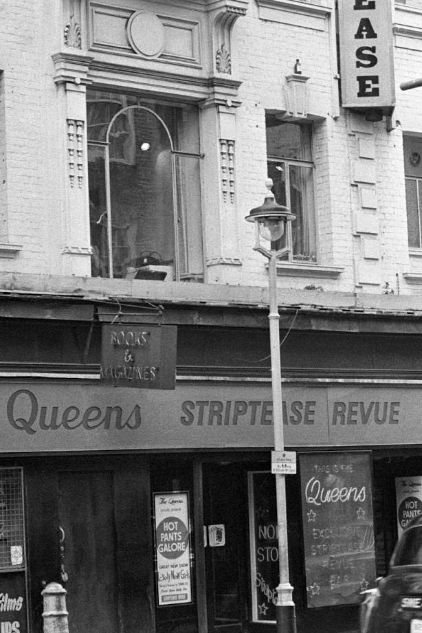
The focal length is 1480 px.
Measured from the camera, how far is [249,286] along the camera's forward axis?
64.6ft

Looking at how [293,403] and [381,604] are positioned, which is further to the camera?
[293,403]

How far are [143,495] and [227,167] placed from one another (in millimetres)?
4542

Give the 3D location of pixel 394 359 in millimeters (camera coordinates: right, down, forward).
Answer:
(2676, 629, 21606)

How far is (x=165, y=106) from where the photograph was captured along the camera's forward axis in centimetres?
1967

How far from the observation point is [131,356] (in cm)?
1792

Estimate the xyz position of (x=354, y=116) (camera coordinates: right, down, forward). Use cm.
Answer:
(212, -294, 2170)

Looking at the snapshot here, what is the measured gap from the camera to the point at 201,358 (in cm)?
1918

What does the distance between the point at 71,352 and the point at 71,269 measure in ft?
3.32

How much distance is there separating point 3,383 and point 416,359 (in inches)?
285

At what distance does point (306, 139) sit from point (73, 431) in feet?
20.2

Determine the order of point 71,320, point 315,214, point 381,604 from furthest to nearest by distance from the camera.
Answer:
point 315,214 > point 71,320 > point 381,604

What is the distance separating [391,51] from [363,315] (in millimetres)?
4032

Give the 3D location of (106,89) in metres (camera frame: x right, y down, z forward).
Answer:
(-1.34, -2.91, 18.83)

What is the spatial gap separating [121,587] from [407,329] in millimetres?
6051

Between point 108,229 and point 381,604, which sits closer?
point 381,604

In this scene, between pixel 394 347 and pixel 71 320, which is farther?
pixel 394 347

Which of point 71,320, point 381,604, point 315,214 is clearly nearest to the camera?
point 381,604

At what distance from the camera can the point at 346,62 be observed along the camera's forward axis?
70.8 ft

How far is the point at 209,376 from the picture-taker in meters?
19.2

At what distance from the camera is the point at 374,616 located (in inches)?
586

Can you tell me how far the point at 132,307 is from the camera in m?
18.2

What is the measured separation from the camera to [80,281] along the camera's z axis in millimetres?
17847
